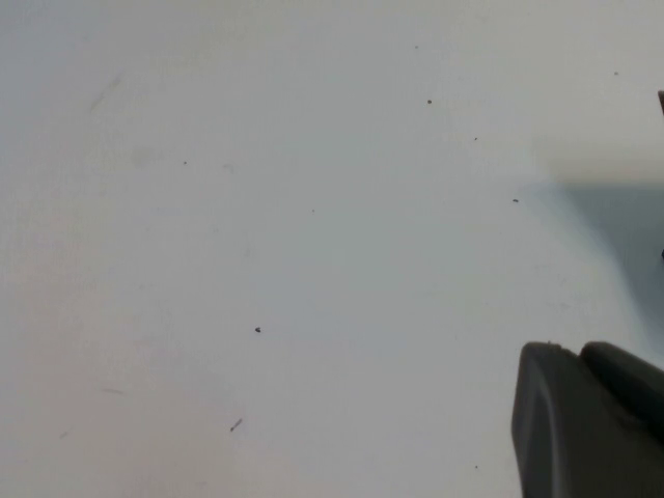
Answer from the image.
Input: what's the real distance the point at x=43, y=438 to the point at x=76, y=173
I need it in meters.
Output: 0.160
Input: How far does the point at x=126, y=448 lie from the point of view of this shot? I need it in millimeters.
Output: 249
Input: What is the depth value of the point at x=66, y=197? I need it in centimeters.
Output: 34.6
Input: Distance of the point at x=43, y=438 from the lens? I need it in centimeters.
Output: 25.5
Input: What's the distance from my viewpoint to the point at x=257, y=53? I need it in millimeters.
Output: 437
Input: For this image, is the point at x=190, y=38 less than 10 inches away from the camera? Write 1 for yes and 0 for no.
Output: 0
